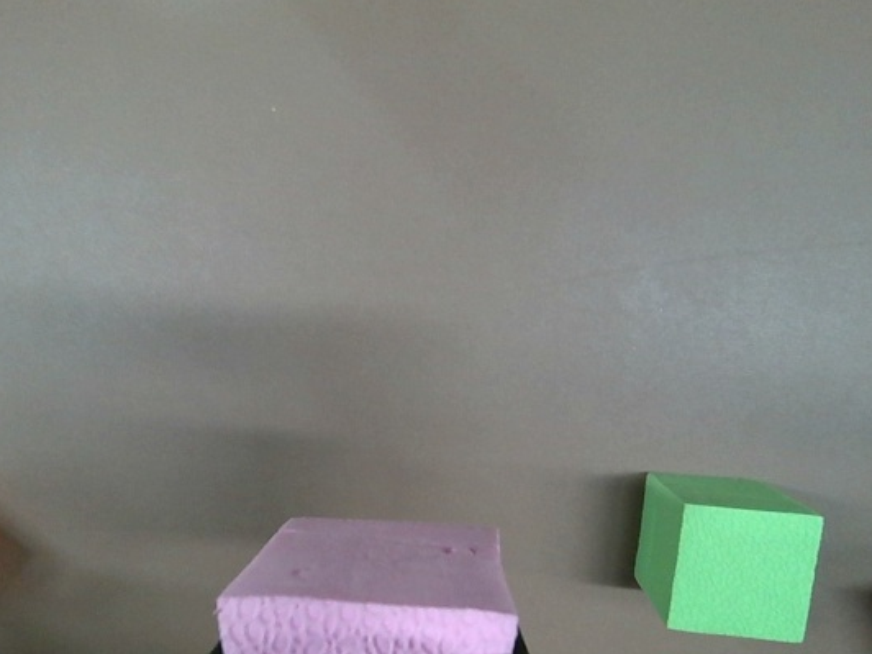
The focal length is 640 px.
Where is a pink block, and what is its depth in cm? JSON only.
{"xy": [369, 630], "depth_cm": 12.3}
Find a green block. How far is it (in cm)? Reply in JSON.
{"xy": [730, 546], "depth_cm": 28.4}
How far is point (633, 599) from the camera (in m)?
0.349
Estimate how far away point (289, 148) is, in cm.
34.0
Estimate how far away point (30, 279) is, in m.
0.363
